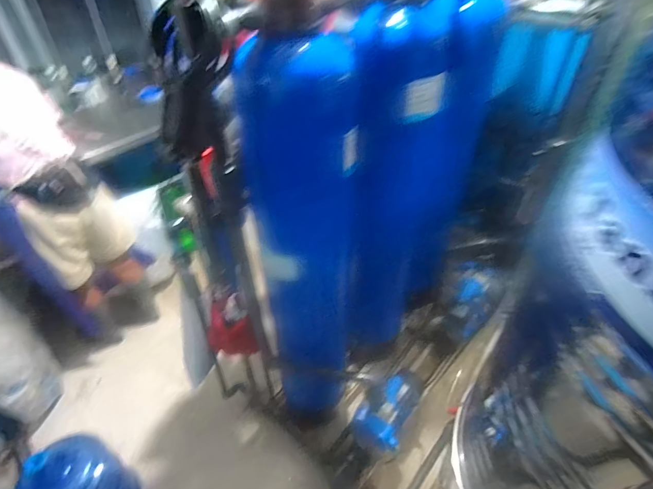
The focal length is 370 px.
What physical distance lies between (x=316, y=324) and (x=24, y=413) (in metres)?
1.16

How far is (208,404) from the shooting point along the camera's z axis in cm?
153.2

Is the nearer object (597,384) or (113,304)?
(597,384)

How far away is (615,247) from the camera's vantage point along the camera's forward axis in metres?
0.45

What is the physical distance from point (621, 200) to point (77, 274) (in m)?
1.64

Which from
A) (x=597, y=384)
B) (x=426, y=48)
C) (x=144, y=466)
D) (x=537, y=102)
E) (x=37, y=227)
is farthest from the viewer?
(x=537, y=102)

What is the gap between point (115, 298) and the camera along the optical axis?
1.70 m

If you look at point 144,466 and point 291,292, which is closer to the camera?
point 291,292

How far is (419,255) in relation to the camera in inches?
64.84

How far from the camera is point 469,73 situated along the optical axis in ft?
3.96

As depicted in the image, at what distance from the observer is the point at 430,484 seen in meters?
1.27

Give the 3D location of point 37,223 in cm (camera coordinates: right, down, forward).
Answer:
(-96.6, -7.2, 125.1)

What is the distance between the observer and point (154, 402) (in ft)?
5.81

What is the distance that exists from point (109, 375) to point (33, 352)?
0.33m

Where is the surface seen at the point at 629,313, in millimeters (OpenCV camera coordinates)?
(355, 81, 434)

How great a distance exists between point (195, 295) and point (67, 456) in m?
0.60

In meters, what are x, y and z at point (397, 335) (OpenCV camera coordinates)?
(0.334, 0.427, 1.755)

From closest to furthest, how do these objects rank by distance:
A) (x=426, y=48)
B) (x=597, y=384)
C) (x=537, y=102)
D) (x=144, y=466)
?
(x=597, y=384) → (x=426, y=48) → (x=144, y=466) → (x=537, y=102)

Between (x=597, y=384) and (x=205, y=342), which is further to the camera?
(x=205, y=342)

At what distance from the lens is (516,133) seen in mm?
1731

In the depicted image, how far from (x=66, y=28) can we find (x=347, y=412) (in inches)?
83.01

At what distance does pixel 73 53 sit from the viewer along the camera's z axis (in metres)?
1.76

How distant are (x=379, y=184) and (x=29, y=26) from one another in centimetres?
171.8
